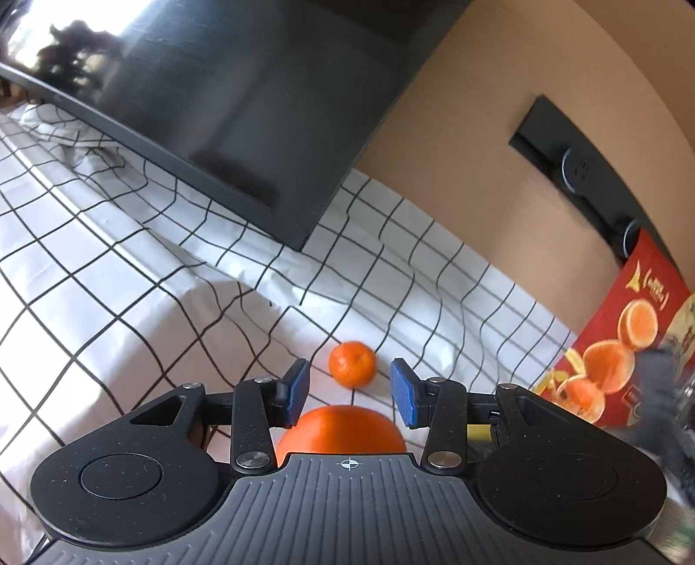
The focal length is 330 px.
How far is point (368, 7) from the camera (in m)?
0.196
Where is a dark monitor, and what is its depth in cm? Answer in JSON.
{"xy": [217, 108], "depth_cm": 22.3}
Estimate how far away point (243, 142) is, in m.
0.231
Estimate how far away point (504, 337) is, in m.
0.425
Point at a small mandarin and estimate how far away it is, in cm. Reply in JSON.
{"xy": [352, 364], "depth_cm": 28.5}
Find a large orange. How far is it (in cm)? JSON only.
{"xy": [343, 428], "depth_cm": 16.0}
